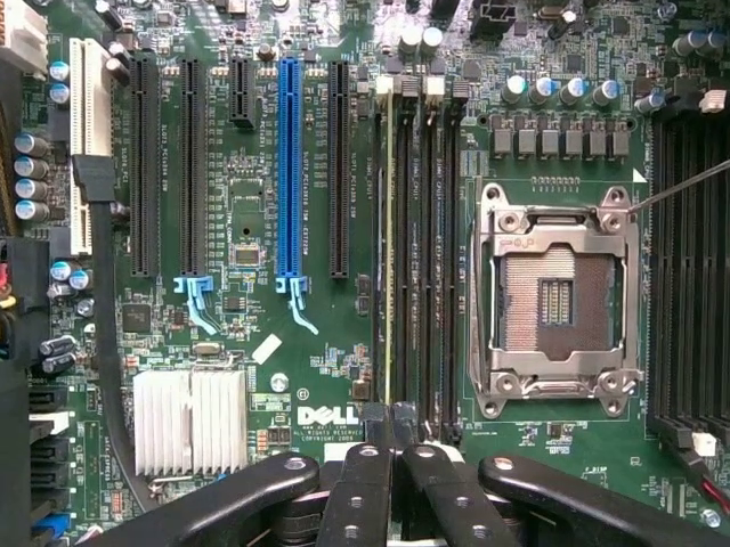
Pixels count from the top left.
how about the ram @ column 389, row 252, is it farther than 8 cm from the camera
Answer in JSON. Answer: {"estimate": true}
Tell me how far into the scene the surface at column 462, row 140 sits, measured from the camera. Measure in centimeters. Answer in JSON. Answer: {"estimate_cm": 19.6}
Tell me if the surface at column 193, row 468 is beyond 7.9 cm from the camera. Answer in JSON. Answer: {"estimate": true}
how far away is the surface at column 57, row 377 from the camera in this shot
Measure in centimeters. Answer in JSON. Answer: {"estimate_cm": 19.2}
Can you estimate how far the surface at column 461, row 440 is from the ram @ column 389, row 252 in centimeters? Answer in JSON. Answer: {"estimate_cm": 8.9}
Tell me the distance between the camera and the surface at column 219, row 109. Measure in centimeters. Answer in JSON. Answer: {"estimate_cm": 19.2}
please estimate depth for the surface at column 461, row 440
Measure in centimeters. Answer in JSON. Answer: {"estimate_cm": 19.8}
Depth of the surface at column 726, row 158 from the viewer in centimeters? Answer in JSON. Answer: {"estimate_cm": 19.7}
